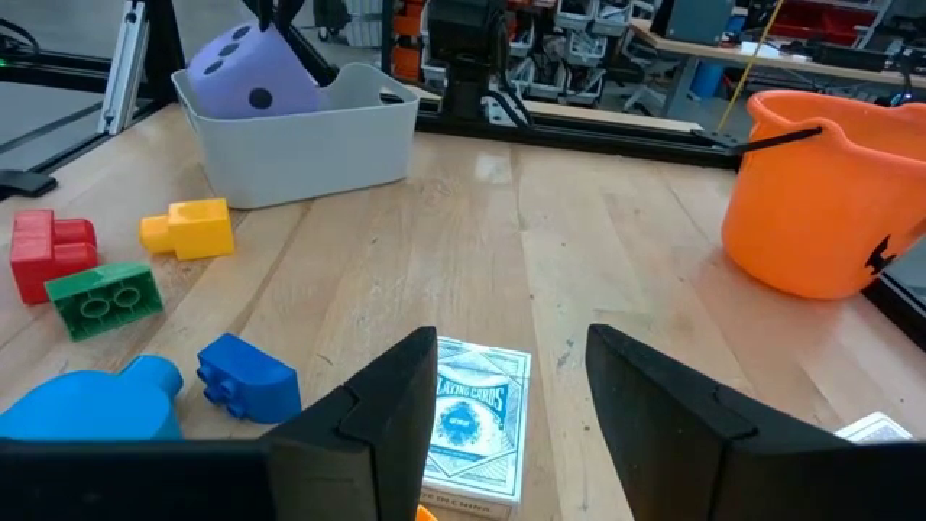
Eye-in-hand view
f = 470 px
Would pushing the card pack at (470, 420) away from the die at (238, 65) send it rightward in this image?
Yes
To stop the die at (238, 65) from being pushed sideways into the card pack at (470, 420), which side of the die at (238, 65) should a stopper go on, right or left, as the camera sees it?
Right
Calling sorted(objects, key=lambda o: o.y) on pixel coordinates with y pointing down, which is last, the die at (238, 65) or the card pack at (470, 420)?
The card pack
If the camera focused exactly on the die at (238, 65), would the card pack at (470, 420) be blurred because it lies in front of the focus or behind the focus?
In front of the focus
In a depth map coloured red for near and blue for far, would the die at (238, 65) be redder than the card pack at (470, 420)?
No
